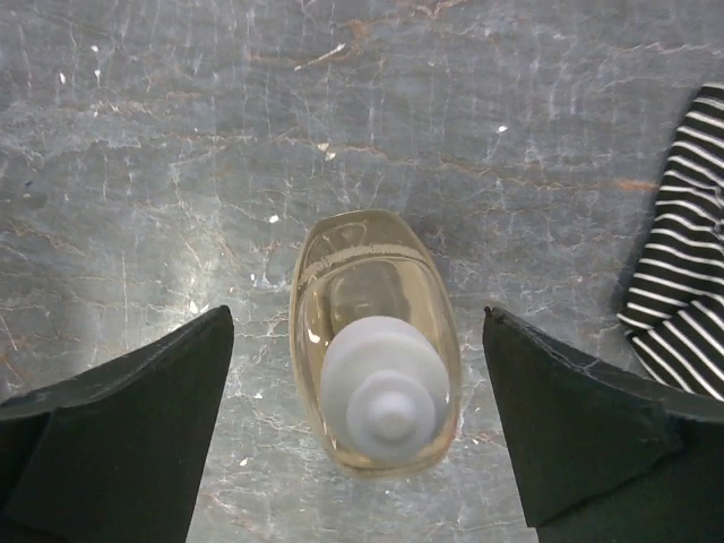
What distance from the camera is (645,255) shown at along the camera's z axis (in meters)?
0.267

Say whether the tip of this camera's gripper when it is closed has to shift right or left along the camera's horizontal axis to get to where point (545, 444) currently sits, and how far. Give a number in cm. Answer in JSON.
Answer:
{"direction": "right", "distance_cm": 4.4}

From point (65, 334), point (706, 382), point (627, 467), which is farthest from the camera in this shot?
point (65, 334)

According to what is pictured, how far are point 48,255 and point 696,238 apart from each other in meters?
0.395

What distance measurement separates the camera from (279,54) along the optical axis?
0.868ft

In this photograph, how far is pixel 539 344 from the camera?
0.108 metres

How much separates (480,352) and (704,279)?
0.136m

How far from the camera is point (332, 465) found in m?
0.287

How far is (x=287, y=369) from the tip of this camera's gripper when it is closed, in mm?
146

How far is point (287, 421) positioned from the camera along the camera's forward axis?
0.284 metres

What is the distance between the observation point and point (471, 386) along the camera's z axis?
0.284 m

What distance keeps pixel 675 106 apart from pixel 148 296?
349 mm

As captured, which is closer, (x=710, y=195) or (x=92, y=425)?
(x=92, y=425)

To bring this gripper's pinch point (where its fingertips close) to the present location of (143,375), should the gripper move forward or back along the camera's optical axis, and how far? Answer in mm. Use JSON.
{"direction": "back", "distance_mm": 59}

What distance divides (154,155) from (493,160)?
0.208 meters

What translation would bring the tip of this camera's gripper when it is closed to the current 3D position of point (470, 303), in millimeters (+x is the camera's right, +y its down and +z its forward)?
(70, 3, 130)

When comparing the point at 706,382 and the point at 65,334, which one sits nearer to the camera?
the point at 706,382

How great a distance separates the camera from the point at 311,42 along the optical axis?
264mm

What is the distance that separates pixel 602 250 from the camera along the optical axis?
0.278 m

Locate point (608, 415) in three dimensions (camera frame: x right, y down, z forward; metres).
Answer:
(0.043, 0.025, 0.076)

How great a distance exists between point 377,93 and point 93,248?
0.656 feet

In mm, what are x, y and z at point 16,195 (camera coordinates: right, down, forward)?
(-213, -48, 269)

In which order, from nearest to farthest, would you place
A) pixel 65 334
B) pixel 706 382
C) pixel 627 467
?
pixel 627 467 < pixel 706 382 < pixel 65 334

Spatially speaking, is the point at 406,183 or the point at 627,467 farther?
the point at 406,183

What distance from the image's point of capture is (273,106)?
267mm

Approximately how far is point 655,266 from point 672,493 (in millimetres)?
243

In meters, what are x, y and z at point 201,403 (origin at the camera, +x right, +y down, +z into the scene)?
(-0.044, 0.036, 0.121)
